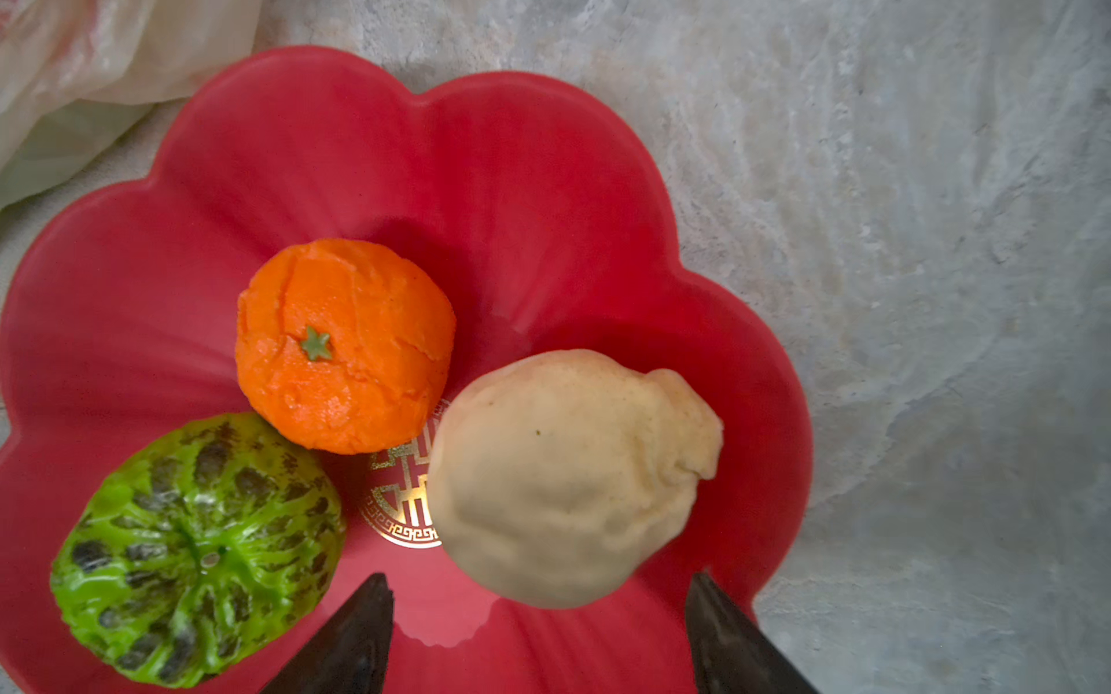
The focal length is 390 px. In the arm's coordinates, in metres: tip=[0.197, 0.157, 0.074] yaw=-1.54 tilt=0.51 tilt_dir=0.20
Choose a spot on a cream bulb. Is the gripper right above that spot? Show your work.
Cream bulb: pixel (565, 476)
Spot straight below the gripper: (545, 567)
Error right in the picture ~ 0.006 m
Error up in the picture ~ 0.024 m
Picture right, in the arm's axes = (cos(yaw), sin(yaw)) = (cos(-1.54), sin(-1.54)) = (0.031, -1.000)
Picture up, in the arm's axes = (-sin(yaw), cos(yaw)) = (1.000, 0.031)
Move = error right * picture right + error up * picture up = 0.006 * (0.031, -1.000) + 0.024 * (1.000, 0.031) = (0.024, -0.005) m
Target = tip + move = (0.197, 0.157) + (0.024, -0.005) = (0.221, 0.152) m
Length of the move = sqrt(0.024**2 + (-0.005)**2) = 0.025 m
Lined up (within 0.02 m)? 0.025 >= 0.02, so no
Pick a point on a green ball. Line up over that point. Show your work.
Green ball: pixel (192, 552)
Spot straight below the gripper: (545, 567)
Error right in the picture ~ -0.098 m
Error up in the picture ~ 0.002 m
Picture right, in the arm's axes = (cos(yaw), sin(yaw)) = (cos(-1.54), sin(-1.54)) = (0.031, -1.000)
Picture up, in the arm's axes = (-sin(yaw), cos(yaw)) = (1.000, 0.031)
Move = error right * picture right + error up * picture up = -0.098 * (0.031, -1.000) + 0.002 * (1.000, 0.031) = (-0.001, 0.098) m
Target = tip + move = (0.197, 0.157) + (-0.001, 0.098) = (0.196, 0.255) m
Length of the move = sqrt((-0.001)**2 + 0.098**2) = 0.098 m
Lined up to begin with (within 0.02 m)? 0.098 >= 0.02, so no
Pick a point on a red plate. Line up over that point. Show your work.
Red plate: pixel (540, 151)
Spot straight below the gripper: (545, 567)
Error right in the picture ~ -0.003 m
Error up in the picture ~ 0.112 m
Picture right, in the arm's axes = (cos(yaw), sin(yaw)) = (cos(-1.54), sin(-1.54)) = (0.031, -1.000)
Picture up, in the arm's axes = (-sin(yaw), cos(yaw)) = (1.000, 0.031)
Move = error right * picture right + error up * picture up = -0.003 * (0.031, -1.000) + 0.112 * (1.000, 0.031) = (0.112, 0.006) m
Target = tip + move = (0.197, 0.157) + (0.112, 0.006) = (0.309, 0.163) m
Length of the move = sqrt(0.112**2 + 0.006**2) = 0.112 m
Lined up to begin with (within 0.02 m)? 0.112 >= 0.02, so no
